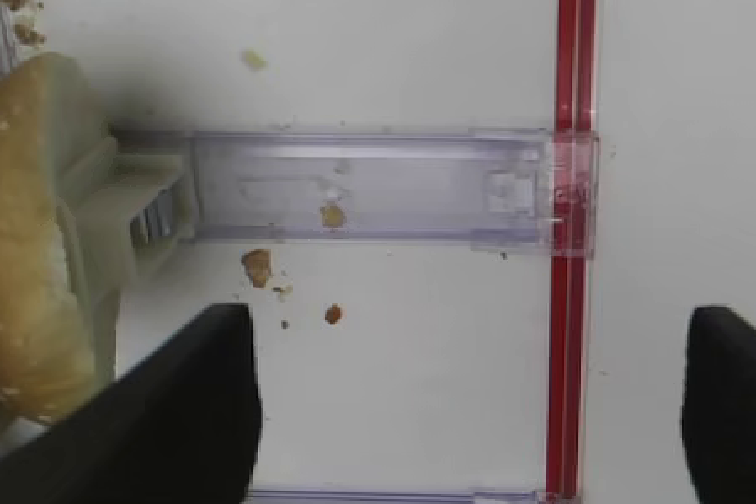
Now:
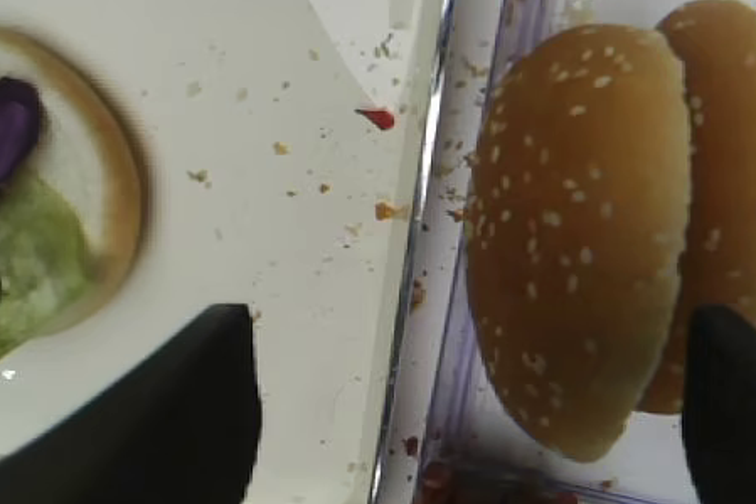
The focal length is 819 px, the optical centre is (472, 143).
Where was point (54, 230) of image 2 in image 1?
out of view
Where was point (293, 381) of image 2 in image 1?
out of view
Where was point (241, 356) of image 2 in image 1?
on the gripper
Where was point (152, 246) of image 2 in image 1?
out of view
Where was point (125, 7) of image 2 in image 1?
out of view
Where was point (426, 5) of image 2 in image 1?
out of view
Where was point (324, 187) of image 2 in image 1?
out of view
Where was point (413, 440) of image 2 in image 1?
hidden
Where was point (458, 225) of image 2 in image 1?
hidden
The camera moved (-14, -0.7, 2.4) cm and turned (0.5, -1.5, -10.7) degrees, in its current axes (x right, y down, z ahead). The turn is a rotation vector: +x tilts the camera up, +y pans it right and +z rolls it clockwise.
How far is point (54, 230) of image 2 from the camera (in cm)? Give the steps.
In image 1: out of view, so can't triangulate
Estimated depth ≈ 22.8 cm
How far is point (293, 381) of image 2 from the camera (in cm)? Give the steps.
In image 1: out of view, so can't triangulate
Estimated depth ≈ 26.1 cm
